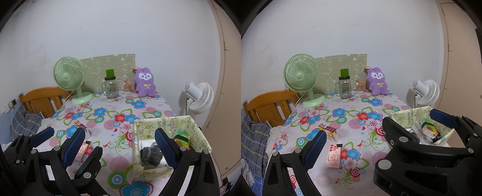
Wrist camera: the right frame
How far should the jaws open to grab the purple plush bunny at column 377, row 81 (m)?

0.113 m

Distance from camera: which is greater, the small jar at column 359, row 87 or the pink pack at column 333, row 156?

the small jar

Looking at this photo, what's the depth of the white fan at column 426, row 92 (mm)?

680 mm

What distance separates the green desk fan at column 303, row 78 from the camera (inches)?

15.1 in

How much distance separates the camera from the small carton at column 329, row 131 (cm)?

27.6 cm

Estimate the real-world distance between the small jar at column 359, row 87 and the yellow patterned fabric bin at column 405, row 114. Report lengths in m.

0.428 m

